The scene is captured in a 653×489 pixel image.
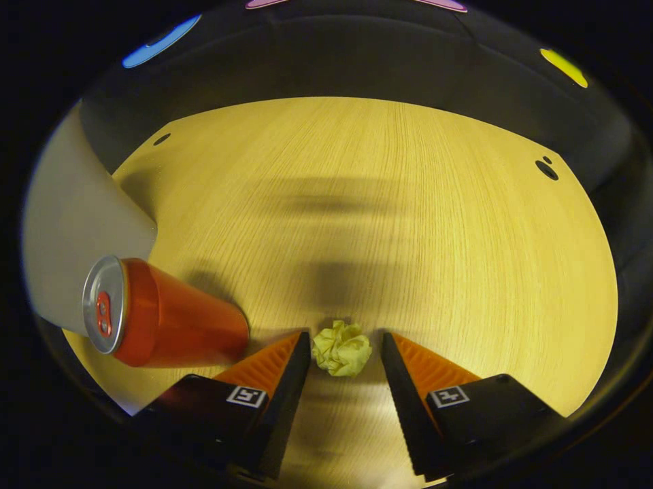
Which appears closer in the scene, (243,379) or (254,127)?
(243,379)

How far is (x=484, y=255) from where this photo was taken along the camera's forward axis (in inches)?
6.39

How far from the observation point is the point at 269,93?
39.8 cm

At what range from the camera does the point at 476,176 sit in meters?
0.22

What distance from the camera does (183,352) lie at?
0.08 metres

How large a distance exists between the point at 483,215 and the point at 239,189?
26.8 cm

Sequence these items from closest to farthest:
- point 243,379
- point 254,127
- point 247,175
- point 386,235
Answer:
point 243,379 → point 386,235 → point 247,175 → point 254,127

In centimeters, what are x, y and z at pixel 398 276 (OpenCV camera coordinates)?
(5.6, 2.8, 16.0)

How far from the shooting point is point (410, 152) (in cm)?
24.2

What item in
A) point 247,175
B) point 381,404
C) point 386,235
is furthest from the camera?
point 247,175

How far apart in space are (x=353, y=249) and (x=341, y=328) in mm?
73

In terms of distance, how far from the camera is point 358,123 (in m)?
0.28

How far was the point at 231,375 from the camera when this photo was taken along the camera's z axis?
0.255 ft

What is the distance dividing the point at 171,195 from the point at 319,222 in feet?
0.70

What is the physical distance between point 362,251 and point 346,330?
0.07m

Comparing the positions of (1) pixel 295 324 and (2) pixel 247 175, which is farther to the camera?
(2) pixel 247 175

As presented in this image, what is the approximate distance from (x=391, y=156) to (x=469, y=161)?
0.12 m

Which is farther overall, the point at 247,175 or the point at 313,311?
the point at 247,175

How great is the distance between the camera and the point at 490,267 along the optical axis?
0.15 meters

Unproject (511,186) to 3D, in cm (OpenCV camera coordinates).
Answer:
(25.4, -9.4, 20.9)

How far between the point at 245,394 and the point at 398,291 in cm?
13.0

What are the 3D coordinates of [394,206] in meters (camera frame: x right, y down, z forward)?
(0.064, -0.041, 0.196)

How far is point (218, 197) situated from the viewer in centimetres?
21.7
